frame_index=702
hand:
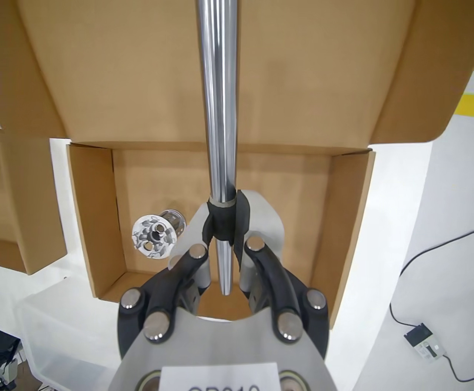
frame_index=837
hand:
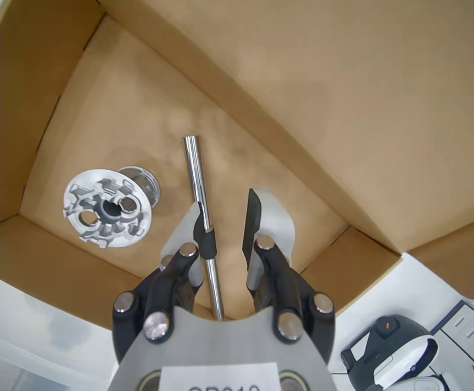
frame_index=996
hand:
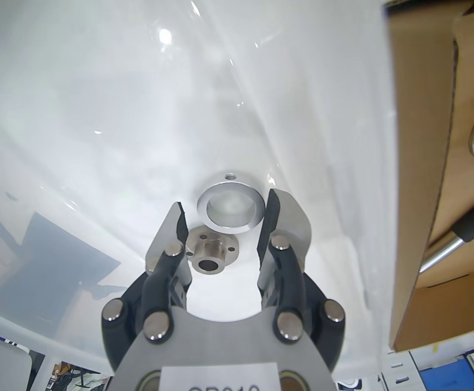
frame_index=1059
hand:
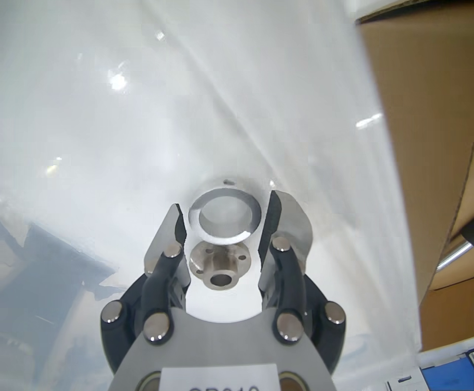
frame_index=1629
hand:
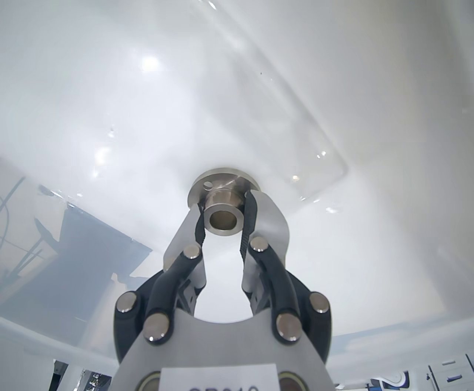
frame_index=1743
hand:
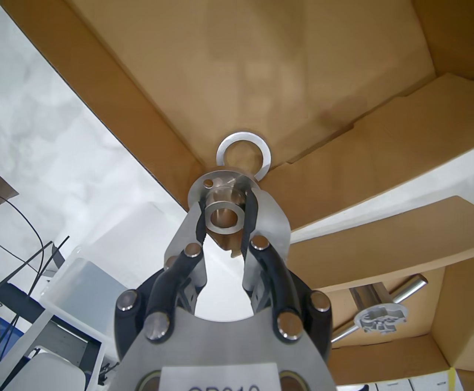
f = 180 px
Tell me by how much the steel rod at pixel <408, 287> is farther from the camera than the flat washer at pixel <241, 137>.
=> Around 5.5 centimeters
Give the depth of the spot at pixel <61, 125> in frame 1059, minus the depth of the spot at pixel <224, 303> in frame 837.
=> -11.7 centimeters
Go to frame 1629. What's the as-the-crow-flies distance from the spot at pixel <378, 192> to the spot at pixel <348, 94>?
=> Around 8.6 centimeters
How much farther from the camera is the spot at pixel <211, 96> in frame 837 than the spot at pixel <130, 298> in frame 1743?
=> 7.5 centimeters
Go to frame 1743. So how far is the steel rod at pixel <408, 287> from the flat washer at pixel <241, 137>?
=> Around 30.6 centimeters
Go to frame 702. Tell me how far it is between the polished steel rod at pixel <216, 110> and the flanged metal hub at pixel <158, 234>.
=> Around 18.4 centimeters
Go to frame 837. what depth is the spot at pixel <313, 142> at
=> Around 11.2 centimeters
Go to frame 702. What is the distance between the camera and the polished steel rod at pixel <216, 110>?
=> Around 7.7 centimeters
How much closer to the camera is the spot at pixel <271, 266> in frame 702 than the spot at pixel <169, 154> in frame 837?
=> 8.3 centimeters
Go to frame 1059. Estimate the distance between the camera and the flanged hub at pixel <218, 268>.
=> Around 15.1 centimeters
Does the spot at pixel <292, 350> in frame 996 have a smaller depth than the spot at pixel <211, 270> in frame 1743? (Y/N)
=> Y
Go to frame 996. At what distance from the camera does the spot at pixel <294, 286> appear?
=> Around 6.9 centimeters
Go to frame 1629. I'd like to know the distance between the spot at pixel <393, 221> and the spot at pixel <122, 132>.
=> Around 23.7 centimeters
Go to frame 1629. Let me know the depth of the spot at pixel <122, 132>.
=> Around 12.4 centimeters
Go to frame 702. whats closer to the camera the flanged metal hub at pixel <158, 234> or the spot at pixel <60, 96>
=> The spot at pixel <60, 96>
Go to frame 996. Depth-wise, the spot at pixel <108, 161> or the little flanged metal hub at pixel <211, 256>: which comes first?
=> The spot at pixel <108, 161>
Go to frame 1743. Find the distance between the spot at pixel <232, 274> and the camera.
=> Around 27.3 centimeters
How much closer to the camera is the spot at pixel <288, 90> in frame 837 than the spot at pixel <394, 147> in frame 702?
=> 10.6 centimeters
